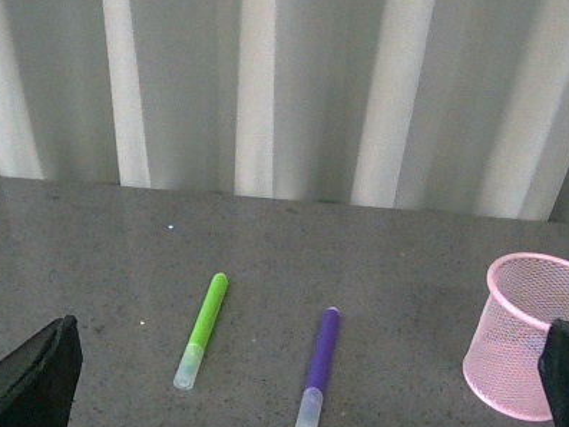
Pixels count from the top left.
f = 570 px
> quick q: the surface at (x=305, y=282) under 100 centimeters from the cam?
Yes.
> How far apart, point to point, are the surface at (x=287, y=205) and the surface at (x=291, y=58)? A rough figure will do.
Roughly 18 centimeters.
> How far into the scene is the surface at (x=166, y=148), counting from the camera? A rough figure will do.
Roughly 67 centimeters.
